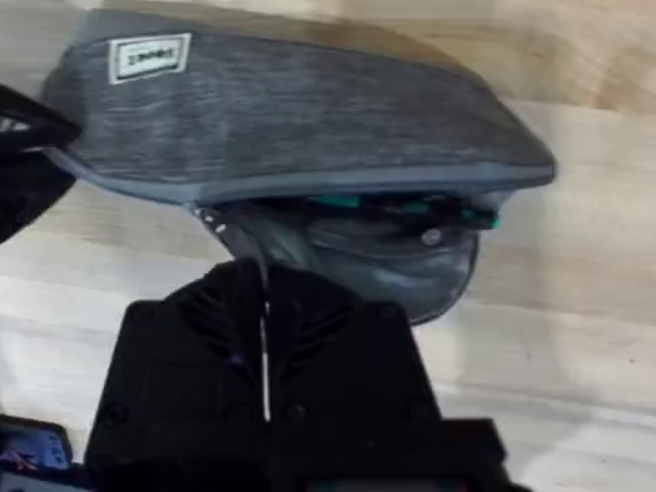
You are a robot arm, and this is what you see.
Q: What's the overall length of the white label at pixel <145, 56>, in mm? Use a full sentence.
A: Measured along its longest side, the white label at pixel <145, 56> is about 37 millimeters.
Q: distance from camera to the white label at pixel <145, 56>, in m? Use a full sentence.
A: The distance from the camera to the white label at pixel <145, 56> is 0.228 meters.
